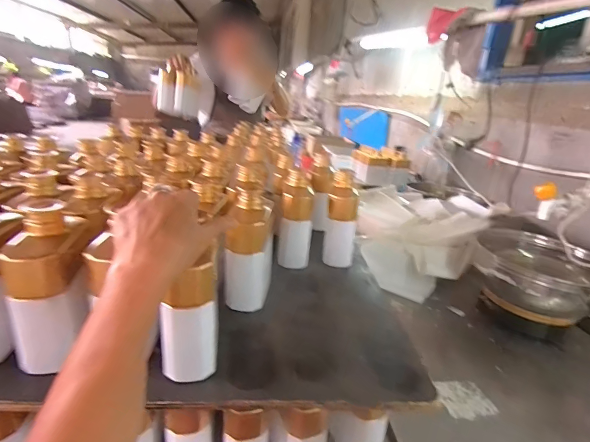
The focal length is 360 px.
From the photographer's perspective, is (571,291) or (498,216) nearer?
(571,291)

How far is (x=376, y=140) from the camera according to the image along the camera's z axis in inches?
92.01

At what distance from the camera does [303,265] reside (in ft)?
2.072

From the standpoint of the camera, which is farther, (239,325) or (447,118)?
(447,118)

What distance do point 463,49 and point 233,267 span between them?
3.867 feet

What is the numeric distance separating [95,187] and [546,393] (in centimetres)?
91.1

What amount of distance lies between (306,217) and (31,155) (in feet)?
1.525

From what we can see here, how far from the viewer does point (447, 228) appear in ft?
3.184

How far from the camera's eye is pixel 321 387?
1.298 ft

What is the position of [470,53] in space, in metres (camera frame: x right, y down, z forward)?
(0.596, -0.571, 1.218)

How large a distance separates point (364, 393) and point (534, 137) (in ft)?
3.740

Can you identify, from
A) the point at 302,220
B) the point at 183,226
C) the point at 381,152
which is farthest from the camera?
the point at 381,152

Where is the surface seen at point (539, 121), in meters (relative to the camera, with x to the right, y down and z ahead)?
(0.781, -0.320, 1.143)

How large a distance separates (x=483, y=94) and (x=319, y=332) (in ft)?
4.197

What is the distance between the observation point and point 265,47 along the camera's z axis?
1.514 m

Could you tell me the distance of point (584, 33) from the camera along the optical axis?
3.941 ft

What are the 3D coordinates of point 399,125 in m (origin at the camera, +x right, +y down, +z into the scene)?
(0.653, -0.602, 2.245)

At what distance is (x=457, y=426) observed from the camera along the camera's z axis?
60.4cm

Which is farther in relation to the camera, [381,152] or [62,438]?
[381,152]

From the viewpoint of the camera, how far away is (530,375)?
77.9 centimetres

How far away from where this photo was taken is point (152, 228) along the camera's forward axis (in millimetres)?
304

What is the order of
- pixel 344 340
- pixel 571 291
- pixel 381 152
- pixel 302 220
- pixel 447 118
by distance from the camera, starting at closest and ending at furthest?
pixel 344 340, pixel 302 220, pixel 571 291, pixel 447 118, pixel 381 152

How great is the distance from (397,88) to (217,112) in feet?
4.437
